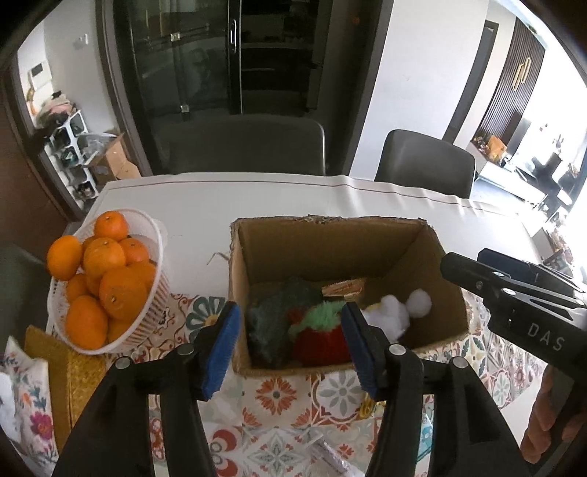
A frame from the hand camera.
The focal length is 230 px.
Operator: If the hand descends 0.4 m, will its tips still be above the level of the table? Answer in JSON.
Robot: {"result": false}
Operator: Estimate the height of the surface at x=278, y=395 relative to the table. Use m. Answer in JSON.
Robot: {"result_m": 0.000}
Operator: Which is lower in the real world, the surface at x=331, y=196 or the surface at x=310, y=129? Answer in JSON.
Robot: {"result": "surface at x=331, y=196"}
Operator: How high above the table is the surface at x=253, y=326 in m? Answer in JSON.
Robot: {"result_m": 0.082}
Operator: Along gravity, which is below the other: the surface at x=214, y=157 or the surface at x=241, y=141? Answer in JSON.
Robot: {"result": "surface at x=214, y=157"}
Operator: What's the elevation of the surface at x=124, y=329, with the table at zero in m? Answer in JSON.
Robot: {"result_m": 0.072}
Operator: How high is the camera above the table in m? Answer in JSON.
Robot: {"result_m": 0.328}
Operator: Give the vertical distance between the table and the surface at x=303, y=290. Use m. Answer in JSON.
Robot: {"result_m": 0.039}
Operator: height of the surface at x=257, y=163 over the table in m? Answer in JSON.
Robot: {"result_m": 0.018}
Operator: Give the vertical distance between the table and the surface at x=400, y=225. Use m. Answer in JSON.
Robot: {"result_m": 0.145}
